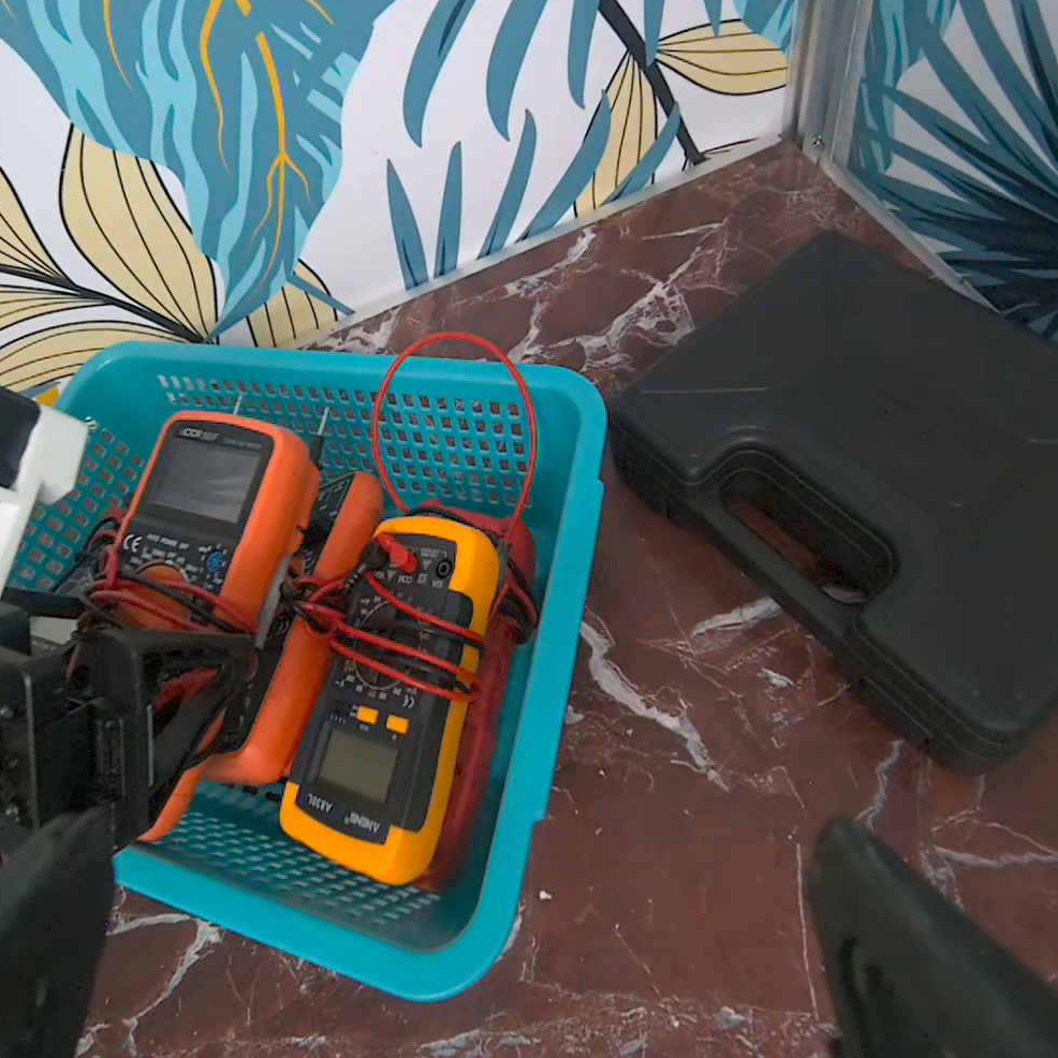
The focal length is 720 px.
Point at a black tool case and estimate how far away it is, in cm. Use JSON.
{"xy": [1004, 491], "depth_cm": 33.2}
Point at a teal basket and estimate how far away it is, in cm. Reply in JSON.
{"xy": [417, 943], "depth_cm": 26.3}
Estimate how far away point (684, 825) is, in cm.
34.9
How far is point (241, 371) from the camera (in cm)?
45.4
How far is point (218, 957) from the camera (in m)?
0.369
